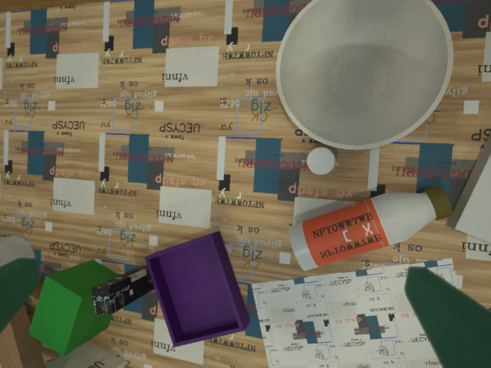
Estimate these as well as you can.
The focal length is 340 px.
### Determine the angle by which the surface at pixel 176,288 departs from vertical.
90°.

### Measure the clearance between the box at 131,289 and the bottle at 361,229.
7.3 inches.

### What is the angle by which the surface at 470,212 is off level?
0°.

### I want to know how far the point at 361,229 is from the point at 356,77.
6.2 inches.

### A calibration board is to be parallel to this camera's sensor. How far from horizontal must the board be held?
17°.

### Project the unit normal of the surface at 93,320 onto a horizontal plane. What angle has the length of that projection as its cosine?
0°.

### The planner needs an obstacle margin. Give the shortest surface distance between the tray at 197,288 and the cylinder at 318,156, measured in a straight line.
5.1 inches.

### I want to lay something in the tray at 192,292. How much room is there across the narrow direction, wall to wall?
3.3 inches.

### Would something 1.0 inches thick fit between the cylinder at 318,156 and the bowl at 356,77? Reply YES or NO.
NO.

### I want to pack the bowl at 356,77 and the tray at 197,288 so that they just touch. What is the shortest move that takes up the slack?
6.0 inches.

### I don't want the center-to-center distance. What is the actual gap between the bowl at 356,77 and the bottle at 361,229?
1.9 inches.

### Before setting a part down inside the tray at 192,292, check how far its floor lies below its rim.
0.8 inches.

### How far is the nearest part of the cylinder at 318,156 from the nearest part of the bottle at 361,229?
1.5 inches.

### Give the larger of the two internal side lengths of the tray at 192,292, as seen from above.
4.0 inches.

